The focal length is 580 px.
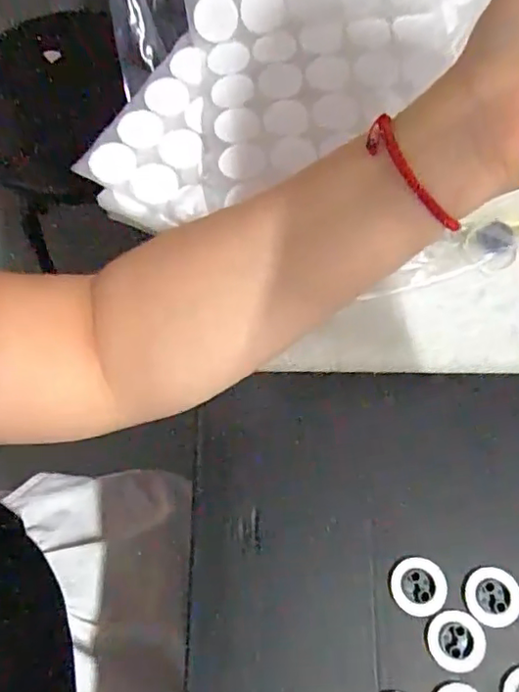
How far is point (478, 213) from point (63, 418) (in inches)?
11.05

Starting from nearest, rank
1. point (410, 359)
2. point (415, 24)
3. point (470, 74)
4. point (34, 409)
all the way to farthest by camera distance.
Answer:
point (470, 74)
point (34, 409)
point (410, 359)
point (415, 24)

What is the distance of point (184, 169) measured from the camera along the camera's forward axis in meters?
0.376

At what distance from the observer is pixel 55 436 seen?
0.335m

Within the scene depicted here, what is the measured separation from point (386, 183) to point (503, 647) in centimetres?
23.8

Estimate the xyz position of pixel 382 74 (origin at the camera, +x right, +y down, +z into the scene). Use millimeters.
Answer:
(77, -171, 373)

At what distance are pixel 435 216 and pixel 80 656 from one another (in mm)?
414

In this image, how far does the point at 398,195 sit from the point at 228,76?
0.640 ft

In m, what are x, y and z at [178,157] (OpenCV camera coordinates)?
(-0.053, -0.123, 0.381)

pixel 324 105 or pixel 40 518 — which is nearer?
pixel 324 105

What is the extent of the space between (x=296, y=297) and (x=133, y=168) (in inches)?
6.39

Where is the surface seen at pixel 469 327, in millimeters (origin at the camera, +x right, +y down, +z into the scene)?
(129, -11, 357)

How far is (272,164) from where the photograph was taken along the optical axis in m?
0.357

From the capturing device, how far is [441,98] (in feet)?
0.822

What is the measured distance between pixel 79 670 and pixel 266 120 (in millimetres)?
425

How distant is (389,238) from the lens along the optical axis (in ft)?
0.867

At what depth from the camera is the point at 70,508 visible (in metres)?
0.509

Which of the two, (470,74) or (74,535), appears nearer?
(470,74)

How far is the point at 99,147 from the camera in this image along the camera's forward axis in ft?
1.240

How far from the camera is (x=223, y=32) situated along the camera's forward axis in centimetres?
40.4

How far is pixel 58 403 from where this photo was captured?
0.319m

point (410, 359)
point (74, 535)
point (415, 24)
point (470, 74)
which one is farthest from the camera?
point (74, 535)

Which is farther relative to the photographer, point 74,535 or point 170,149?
point 74,535
